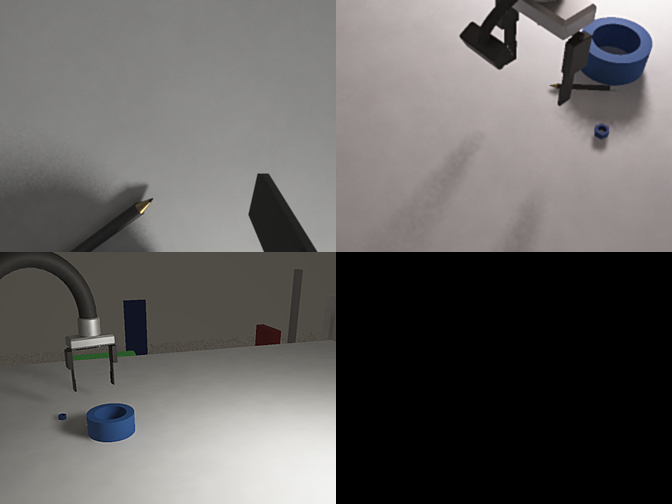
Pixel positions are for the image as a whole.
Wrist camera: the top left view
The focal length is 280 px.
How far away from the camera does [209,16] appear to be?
0.138 m

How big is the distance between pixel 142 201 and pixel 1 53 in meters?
0.119

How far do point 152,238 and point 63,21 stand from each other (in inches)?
5.91

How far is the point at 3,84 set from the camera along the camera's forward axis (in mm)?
148

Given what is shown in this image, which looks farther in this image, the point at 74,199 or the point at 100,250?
the point at 100,250

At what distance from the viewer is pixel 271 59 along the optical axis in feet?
0.488

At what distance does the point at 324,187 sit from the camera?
18.7 centimetres

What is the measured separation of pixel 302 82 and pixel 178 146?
0.248 feet

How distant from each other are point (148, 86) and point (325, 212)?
0.147 meters

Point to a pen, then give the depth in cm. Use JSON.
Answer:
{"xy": [109, 230], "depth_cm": 18.5}

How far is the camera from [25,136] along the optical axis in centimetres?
16.2

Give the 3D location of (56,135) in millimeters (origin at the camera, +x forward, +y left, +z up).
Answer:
(162, 65, -6)

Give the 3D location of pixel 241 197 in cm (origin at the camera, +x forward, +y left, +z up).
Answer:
(18.8, -4.8, -4.6)

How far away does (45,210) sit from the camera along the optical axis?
186 millimetres

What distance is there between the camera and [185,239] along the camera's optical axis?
20.2 centimetres

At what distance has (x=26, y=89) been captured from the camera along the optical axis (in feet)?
0.490
